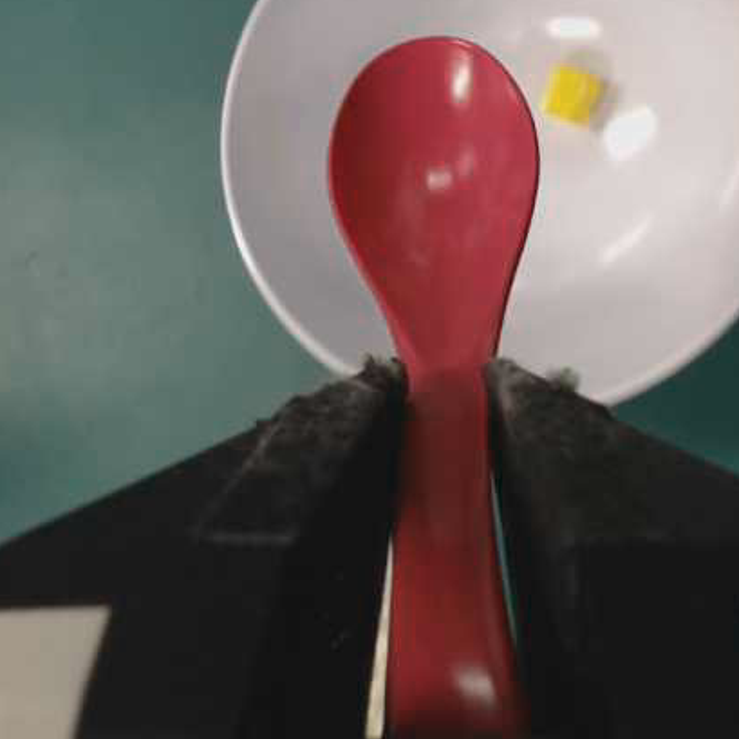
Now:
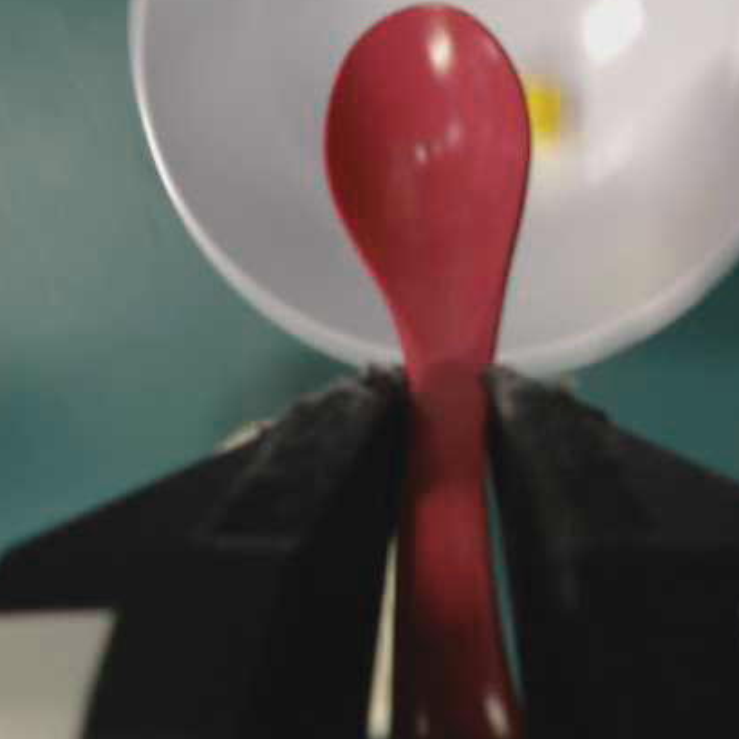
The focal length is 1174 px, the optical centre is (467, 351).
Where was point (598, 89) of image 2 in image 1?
[613, 189]
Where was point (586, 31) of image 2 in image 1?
[606, 140]
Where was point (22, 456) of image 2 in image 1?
[39, 473]
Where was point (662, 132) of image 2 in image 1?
[665, 228]
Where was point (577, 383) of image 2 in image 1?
hidden
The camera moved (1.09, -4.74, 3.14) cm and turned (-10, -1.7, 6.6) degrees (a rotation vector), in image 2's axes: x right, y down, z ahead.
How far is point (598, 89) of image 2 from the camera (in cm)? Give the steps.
Same point in image 1: (613, 189)
Lens distortion: small
With the camera's turn undone = (613, 189) rotated by (10, 1.7, -6.6) degrees = (623, -47)
Disparity in y = -47 − 89 = -136 px
Pixels from centre = -47 − 351 = -398 px
Depth = (focal length × move down − pixels from centre × move ahead) ÷ disparity = (1174 × (-4.74) − (-398) × 3.14) ÷ (-136) = (-5564.76 − (-1249.72)) ÷ (-136) = -4315.04 ÷ (-136) = 31.7 cm
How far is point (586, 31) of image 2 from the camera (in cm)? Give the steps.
Same point in image 1: (606, 140)
Lens distortion: small
With the camera's turn undone = (606, 140) rotated by (10, 1.7, -6.6) degrees = (611, -99)
Disparity in y = -99 − 31 = -130 px
Pixels from centre = -99 − 351 = -450 px
Depth = (focal length × move down − pixels from centre × move ahead) ÷ disparity = (1174 × (-4.74) − (-450) × 3.14) ÷ (-130) = (-5564.76 − (-1413)) ÷ (-130) = -4151.76 ÷ (-130) = 31.9 cm
